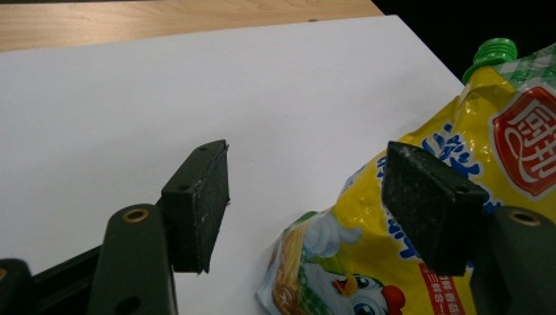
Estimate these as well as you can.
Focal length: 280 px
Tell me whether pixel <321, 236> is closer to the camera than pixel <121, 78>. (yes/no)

Yes.

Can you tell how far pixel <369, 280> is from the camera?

It's roughly 13.6 cm from the lens.

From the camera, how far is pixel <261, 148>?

Depth: 27.1 cm.

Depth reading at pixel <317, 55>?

39.6 cm or so.

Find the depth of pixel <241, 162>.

That's 25.5 cm.

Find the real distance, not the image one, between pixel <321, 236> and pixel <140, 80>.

Around 21.0 cm, point to point.

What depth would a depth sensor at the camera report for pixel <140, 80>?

It's about 25.5 cm away.

